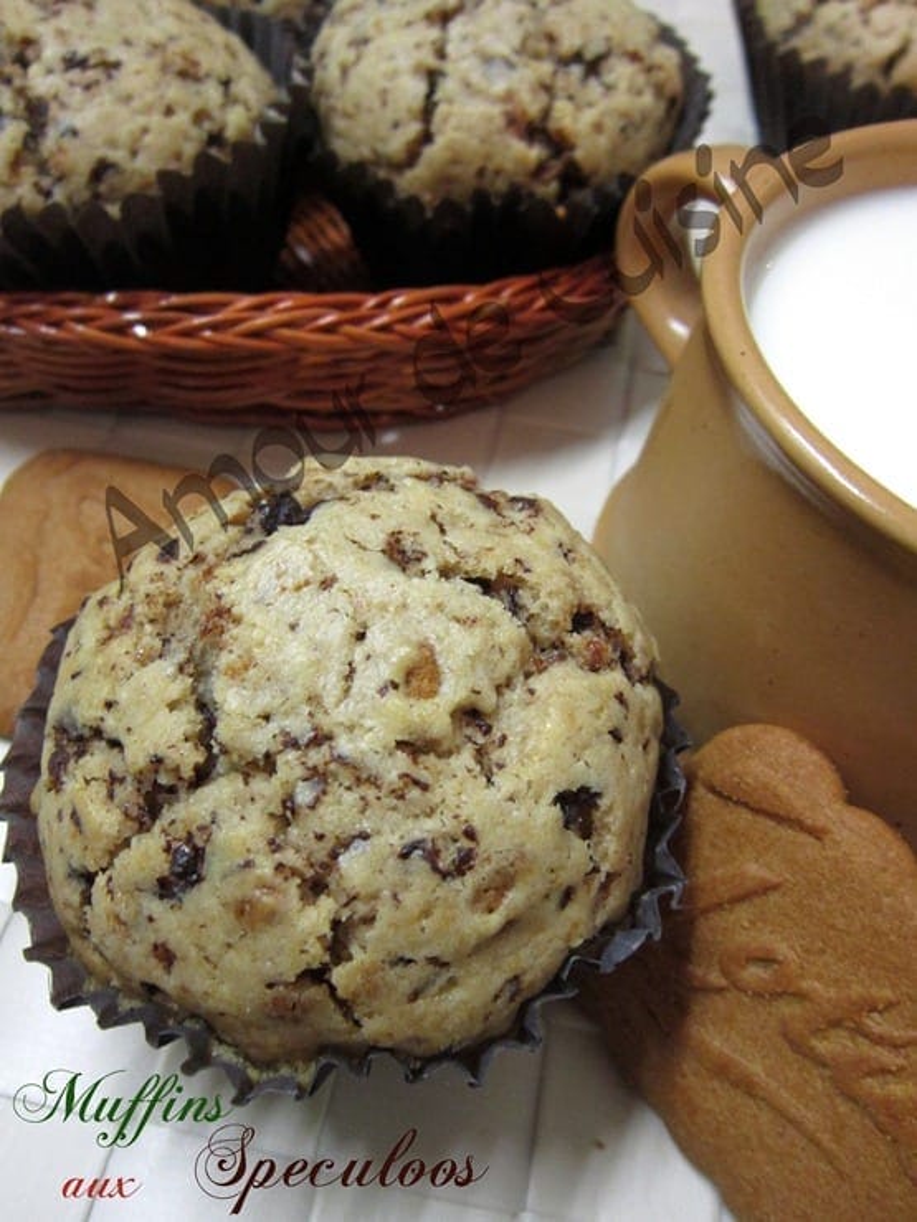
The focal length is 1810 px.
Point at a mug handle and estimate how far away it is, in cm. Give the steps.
Position in the image: (668, 248)
Endpoints: (663, 355), (691, 149)
Span in the image = √((691 - 663)² + (355 - 149)²) = 208 px
Actual span ≈ 3.3 cm
Depth = focal length · actual span / span in the image = 1810 · 3.3 / 208 = 28.7 cm
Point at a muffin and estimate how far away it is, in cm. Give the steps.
Position in the image: (349, 767)
Endpoints: (71, 945), (622, 598)
Span in the image = √((622 - 71)² + (945 - 598)²) = 651 px
Actual span ≈ 8.0 cm
Depth = focal length · actual span / span in the image = 1810 · 8.0 / 651 = 22.2 cm
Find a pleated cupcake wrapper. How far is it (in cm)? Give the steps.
Position in the image: (488, 217)
Endpoints: (356, 240), (699, 131)
Span in the image = √((699 - 356)² + (240 - 131)²) = 360 px
Actual span ≈ 6.1 cm
Depth = focal length · actual span / span in the image = 1810 · 6.1 / 360 = 30.7 cm
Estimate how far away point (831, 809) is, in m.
0.239
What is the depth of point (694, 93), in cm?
32.1
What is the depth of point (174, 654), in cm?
23.0
